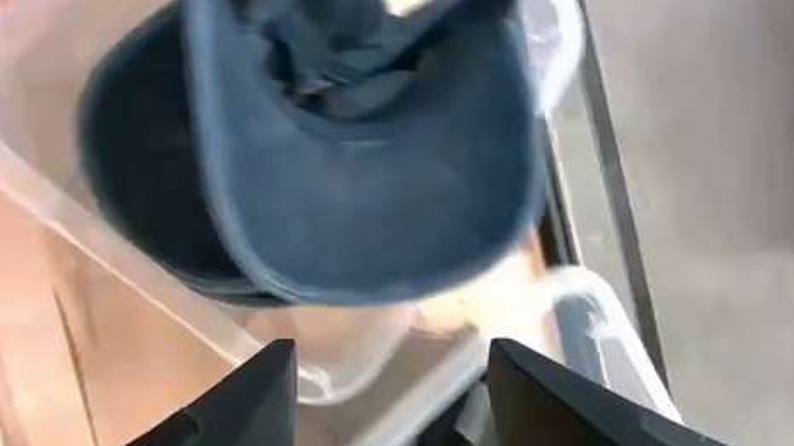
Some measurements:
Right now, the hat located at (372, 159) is 0.154 meters from the gripper tips.
